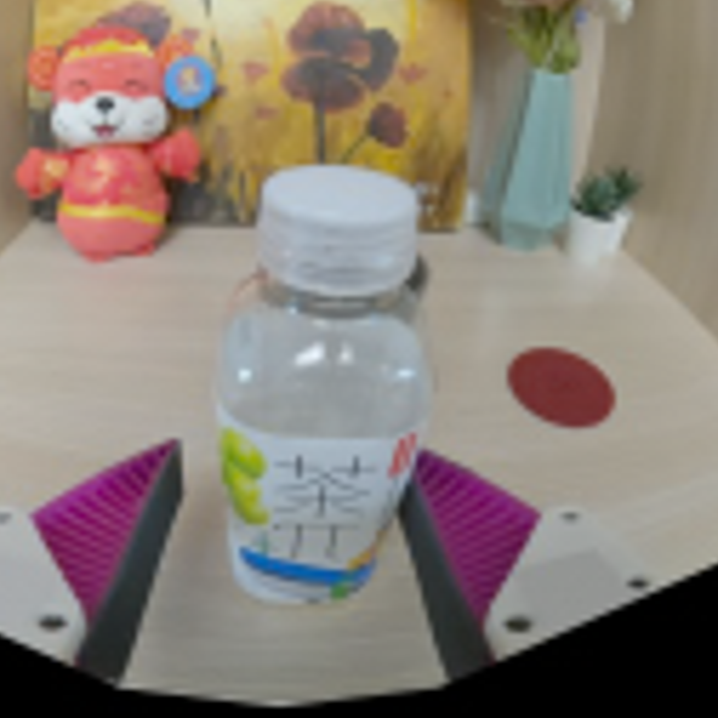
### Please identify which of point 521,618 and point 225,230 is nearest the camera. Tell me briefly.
Point 521,618 is closer.

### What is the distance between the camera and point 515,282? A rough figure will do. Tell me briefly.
Roughly 49 cm from the viewpoint.

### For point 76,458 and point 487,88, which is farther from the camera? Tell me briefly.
Point 487,88 is further away.

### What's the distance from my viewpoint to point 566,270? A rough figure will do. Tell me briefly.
Looks like 52 cm.

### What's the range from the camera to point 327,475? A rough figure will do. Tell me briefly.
13 cm or so.

